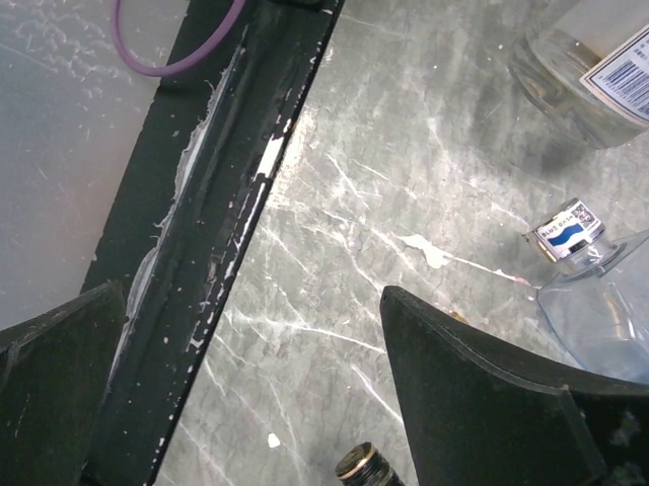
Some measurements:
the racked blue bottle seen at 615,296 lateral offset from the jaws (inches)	right 6.9
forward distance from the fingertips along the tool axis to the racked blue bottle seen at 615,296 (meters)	0.034
